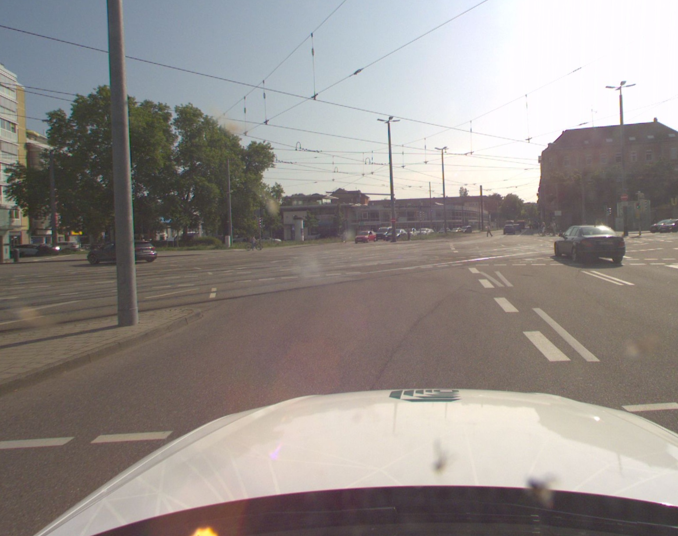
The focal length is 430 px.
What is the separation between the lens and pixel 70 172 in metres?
53.4

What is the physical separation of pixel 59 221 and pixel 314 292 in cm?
4822

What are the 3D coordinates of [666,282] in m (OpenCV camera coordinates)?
(8.43, 0.43, 9.67)

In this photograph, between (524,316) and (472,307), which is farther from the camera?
(472,307)

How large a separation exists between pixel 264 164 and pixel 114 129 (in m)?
67.0

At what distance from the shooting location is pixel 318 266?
1899 cm

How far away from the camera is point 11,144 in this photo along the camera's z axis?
200 ft

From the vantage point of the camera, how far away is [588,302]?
7.78m

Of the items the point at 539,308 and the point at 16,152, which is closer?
the point at 539,308

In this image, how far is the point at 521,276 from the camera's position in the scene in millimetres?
11774

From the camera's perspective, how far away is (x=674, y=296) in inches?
312

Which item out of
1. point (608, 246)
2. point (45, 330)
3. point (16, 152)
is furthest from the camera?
point (16, 152)

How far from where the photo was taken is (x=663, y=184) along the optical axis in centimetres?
6095

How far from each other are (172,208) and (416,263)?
50189 millimetres

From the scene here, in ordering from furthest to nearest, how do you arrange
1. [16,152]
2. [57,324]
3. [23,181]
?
[16,152]
[23,181]
[57,324]

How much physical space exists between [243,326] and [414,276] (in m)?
6.63

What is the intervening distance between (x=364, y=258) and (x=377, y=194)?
26725mm

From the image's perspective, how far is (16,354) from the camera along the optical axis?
20.0ft

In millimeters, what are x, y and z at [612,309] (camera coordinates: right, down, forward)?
(4939, 781, 7003)

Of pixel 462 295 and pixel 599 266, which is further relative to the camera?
pixel 599 266

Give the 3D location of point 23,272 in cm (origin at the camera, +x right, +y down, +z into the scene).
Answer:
(-1634, 4, 2645)

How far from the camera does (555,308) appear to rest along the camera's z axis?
757 centimetres

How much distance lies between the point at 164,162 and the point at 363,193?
83.3 feet
